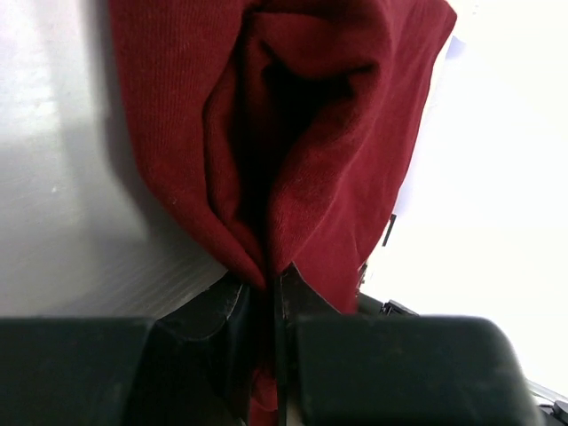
Query: So how far away from us is point <304, 33> in this picture (m)? Answer in a sentence.
Result: Point <304, 33> sits about 0.115 metres away.
Query: Can you tell how far point <531, 64> is from the camera (m)? Tell me briefly.
Result: Close to 0.620 metres.
Query: Let me know the depth of point <275, 201>. I need it in m. Tell me briefly.
Result: 0.115 metres.
Query: Point <418, 245> vs point <305, 70>: how much deeper into the scene is the first (m)? Tell me briefly.
Result: 0.760 metres more distance.
Query: what is the distance from camera to point <468, 242> minus the distance to point <92, 146>
I need it in m. Answer in a sentence.
Result: My estimate is 0.742 metres.
Query: Kindly provide the distance between point <418, 245> and point <275, 201>. I need it in m. Tell me briefly.
Result: roughly 0.847 metres
